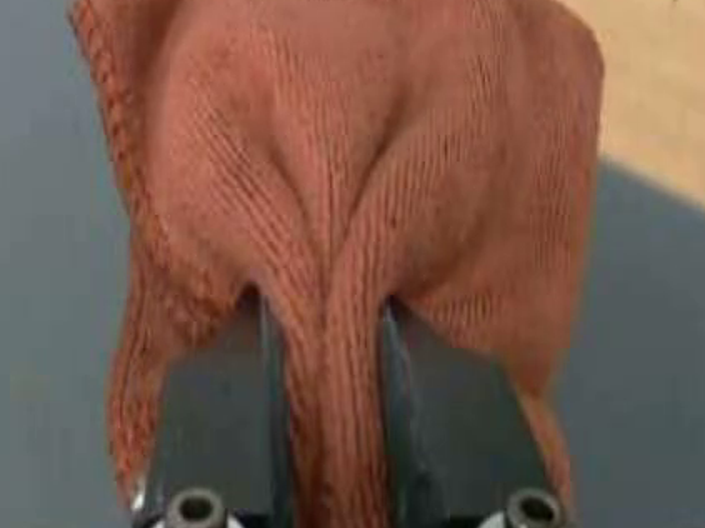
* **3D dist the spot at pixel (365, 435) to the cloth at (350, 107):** 4.5 cm
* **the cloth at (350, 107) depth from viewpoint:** 14.0 cm
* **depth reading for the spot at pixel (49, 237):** 29.5 cm
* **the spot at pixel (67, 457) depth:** 23.6 cm
